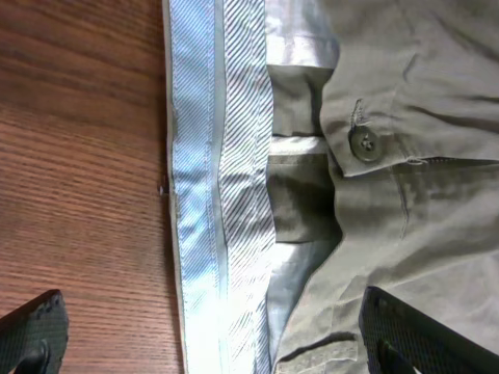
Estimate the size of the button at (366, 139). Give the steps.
Real size ≈ 1.6 cm
Edge pixels: (366, 127), (366, 161)
Apparent size = 161 - 127 = 34 px
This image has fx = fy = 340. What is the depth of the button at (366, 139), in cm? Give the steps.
Distance = focal length × real size / apparent size = 340 × 1.6 / 34 = 16.0 cm
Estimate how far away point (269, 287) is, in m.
0.15
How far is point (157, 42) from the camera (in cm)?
11.9
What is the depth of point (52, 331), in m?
0.09
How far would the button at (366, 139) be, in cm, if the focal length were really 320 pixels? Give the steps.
Distance = focal length × real size / apparent size = 320 × 1.6 / 34 = 15.1 cm
